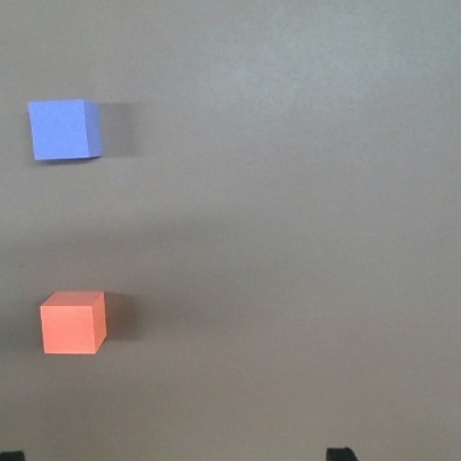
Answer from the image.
Work out how much the end effector should move sideways and vertically to point at the purple block. In metres, please. -> 0.139 m to the left, then 0.166 m up.
Along the gripper's pointing direction, would the purple block lie beyond a 0.2 m advance? True or false? -> True.
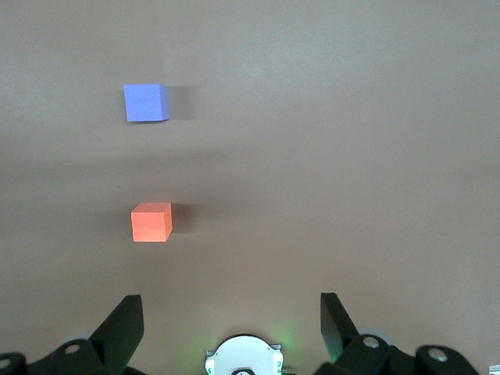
Work out how much the end effector should move sideways and vertically to point at the purple block at 145,102. In metres, please. -> 0.164 m to the left, then 0.163 m up.
Along the gripper's pointing direction, would the orange block at 151,222 lie beyond a 0.72 m advance? True or false? -> False.
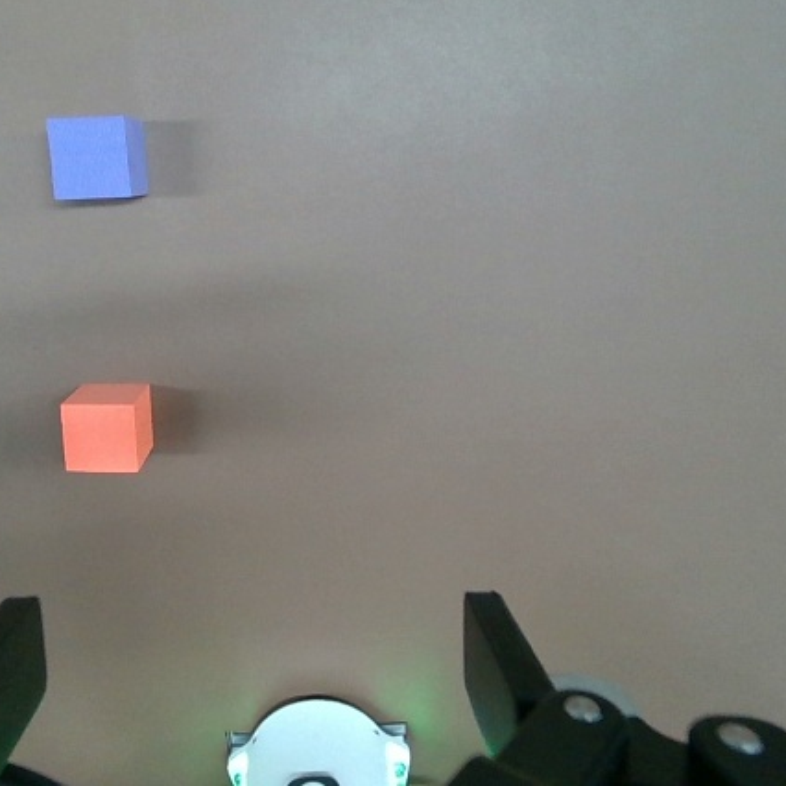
Work out how much the end effector should move sideways and vertically to point at the purple block. In metres, please. -> 0.141 m to the left, then 0.156 m up.
Along the gripper's pointing direction, would the purple block lie beyond a 0.3 m advance? True or false? -> True.
